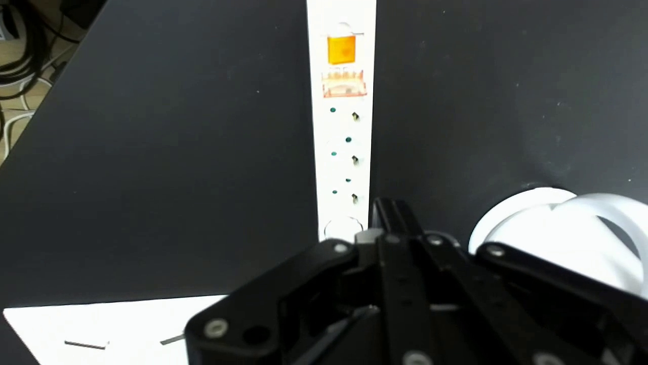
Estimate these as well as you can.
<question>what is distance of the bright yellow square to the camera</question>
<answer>27.8 cm.</answer>
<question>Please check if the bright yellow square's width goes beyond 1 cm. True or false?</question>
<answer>True.</answer>
